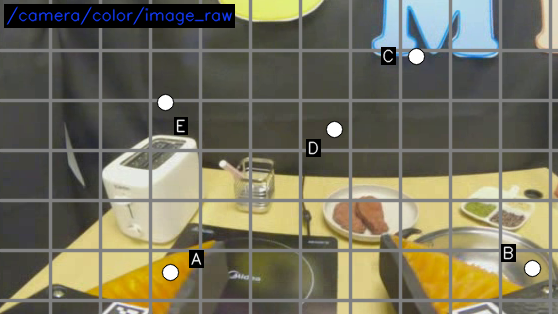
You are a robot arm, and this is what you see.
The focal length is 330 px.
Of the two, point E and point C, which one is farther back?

Point E

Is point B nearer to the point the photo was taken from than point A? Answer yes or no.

No

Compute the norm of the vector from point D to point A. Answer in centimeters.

79.5 cm

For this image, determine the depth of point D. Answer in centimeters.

88.5 cm

